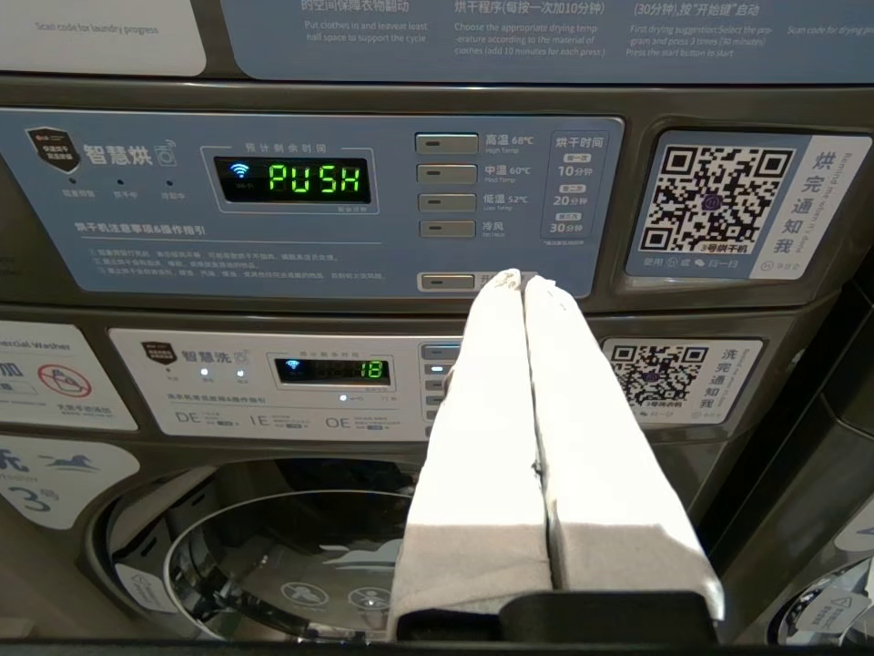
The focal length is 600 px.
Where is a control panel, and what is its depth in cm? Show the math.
Location: (294, 199)
Edges: (28, 201), (606, 209)
Size in pixels = √((606 - 28)² + (209 - 201)²) = 578 px
Actual size ≈ 28.1 cm
Depth = focal length × actual size / size in pixels = 600 × 28.1 / 578 = 29.2 cm
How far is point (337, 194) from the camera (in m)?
0.280
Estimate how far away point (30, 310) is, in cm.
34.3
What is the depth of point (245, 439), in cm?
42.7
